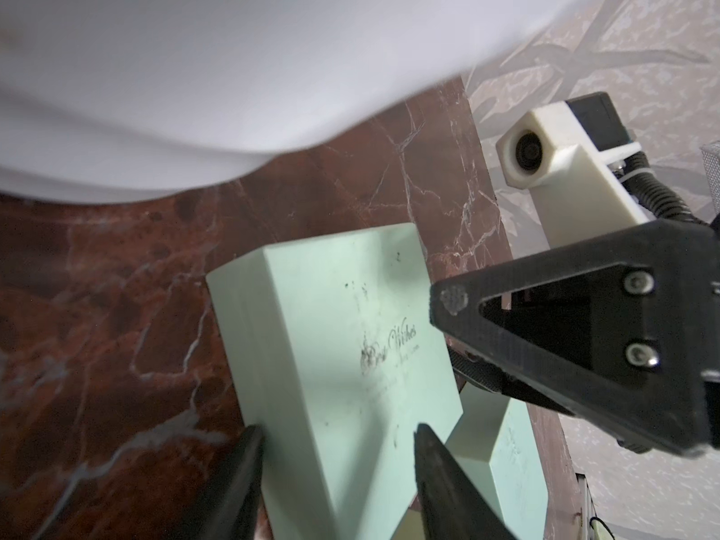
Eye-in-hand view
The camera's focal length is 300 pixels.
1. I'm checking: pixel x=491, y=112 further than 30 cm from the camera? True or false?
true
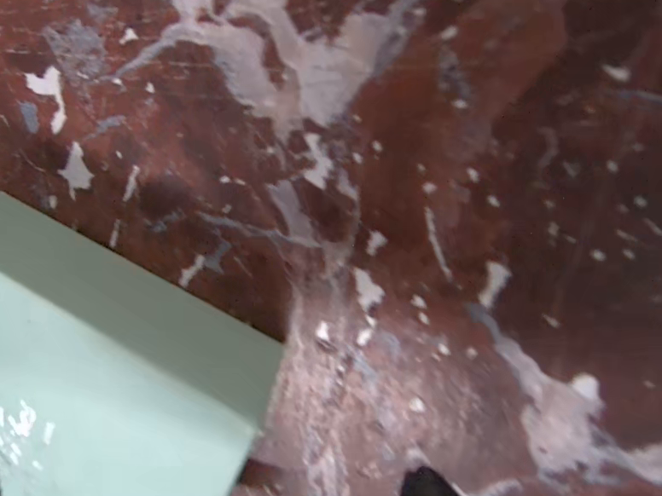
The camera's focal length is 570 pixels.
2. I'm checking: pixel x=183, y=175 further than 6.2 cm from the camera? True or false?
true
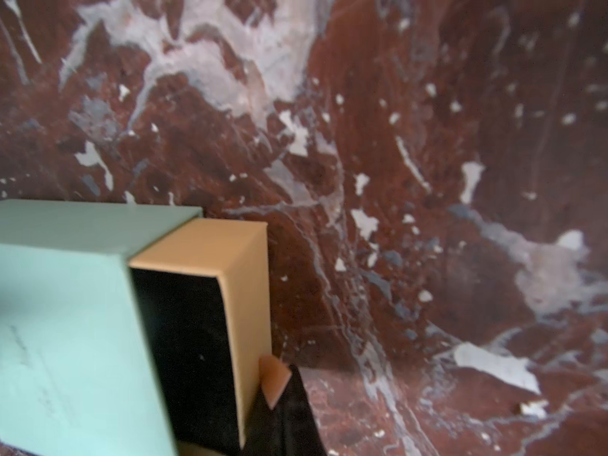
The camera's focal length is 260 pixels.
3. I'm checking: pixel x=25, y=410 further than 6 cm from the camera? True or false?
true
